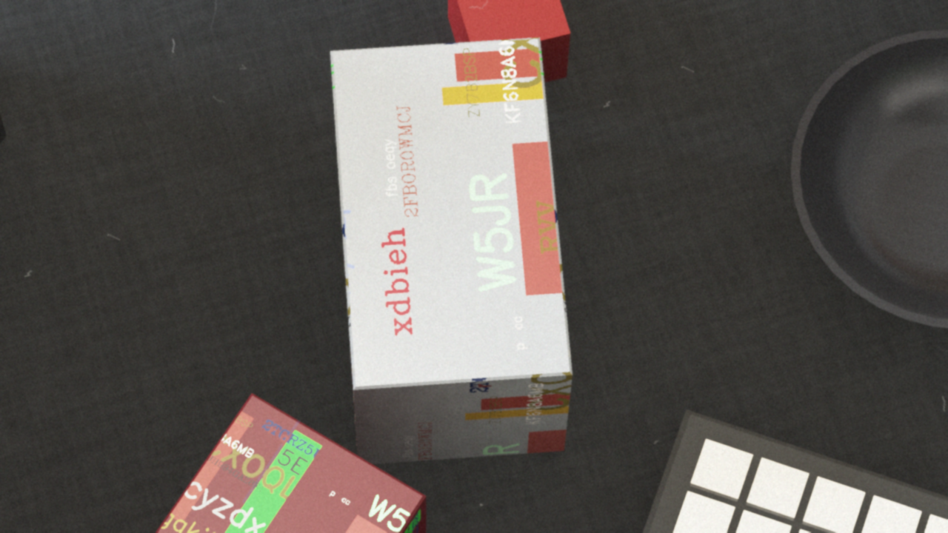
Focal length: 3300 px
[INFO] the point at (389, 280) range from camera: 103 cm
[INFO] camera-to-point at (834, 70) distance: 114 cm
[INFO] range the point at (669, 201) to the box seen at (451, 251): 11 cm
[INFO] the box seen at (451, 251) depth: 104 cm
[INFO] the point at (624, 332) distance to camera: 110 cm
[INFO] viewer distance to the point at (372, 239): 104 cm
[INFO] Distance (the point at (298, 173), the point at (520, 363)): 14 cm
